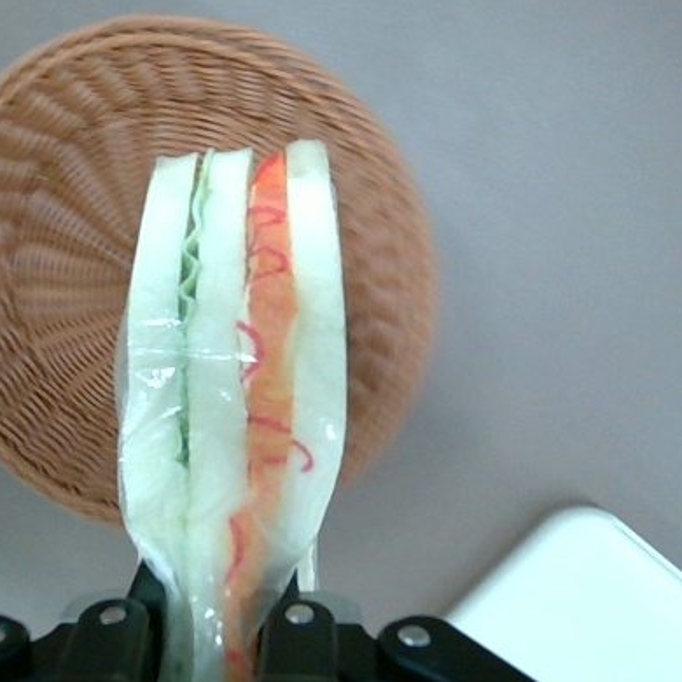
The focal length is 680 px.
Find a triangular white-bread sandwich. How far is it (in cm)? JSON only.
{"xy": [229, 439], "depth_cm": 13.4}
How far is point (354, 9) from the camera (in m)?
0.383
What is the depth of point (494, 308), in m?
0.416
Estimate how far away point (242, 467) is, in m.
0.133
